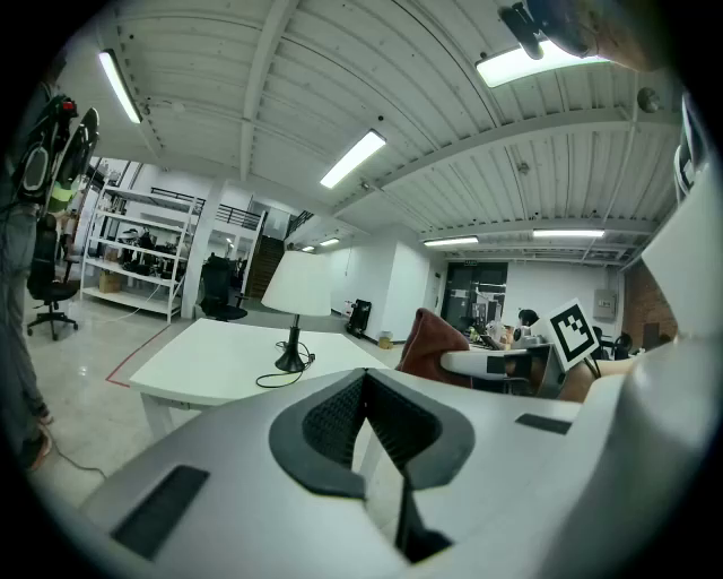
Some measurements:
- Does the camera see the surface at (325, 221) from a shorter distance than the surface at (346, 157)?
= no
- How far is the surface at (327, 245) beyond the surface at (341, 273) as seen from the camera? (in m) Leave out the unit.
= 0.77
- Need to know the nearer one: the surface at (469, 299) or the surface at (250, 356).
= surface at (250, 356)
